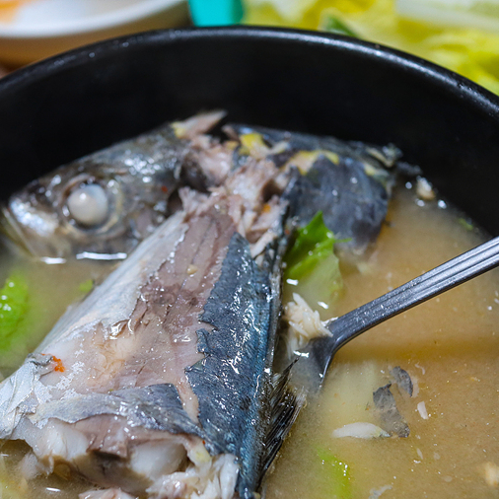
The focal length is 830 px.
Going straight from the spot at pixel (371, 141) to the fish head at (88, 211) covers 7.7 cm.
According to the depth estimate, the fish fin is 17.2 cm from the camera.
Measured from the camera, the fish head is 21.0 cm away.
